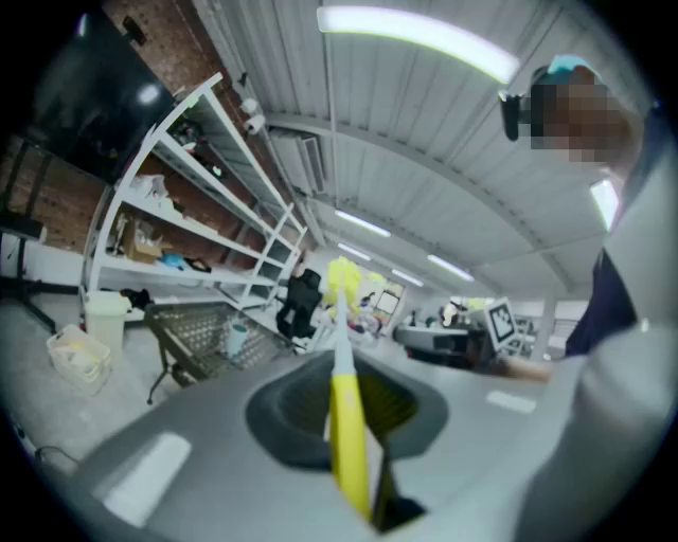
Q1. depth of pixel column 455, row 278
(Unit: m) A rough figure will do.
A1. About 4.21 metres

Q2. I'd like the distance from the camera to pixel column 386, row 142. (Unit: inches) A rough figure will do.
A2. About 57 inches

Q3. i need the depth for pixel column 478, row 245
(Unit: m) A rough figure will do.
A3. About 2.36 metres

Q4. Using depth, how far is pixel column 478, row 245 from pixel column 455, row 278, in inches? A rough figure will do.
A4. About 86 inches

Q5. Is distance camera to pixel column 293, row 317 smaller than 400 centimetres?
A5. Yes

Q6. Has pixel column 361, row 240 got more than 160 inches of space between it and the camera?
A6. Yes

